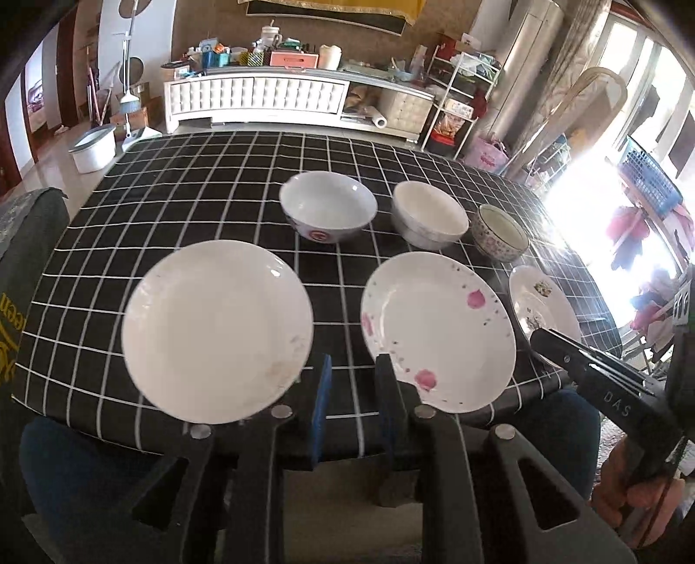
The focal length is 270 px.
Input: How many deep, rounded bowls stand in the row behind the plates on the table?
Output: There are three bowls in the row behind the plates.
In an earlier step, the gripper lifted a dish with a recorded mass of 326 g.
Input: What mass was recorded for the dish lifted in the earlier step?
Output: The recorded mass of the dish was 326 g.
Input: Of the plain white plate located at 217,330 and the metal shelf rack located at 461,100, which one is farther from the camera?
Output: The metal shelf rack
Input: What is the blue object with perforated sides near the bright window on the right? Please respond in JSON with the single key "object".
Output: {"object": "basket"}
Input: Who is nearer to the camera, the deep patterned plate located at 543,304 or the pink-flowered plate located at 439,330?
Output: The pink-flowered plate
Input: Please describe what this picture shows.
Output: The picture shows white and patterned dishes laid out on a table with a black cloth marked by white grid lines, with black grippers in the foreground and a cluttered household room behind.
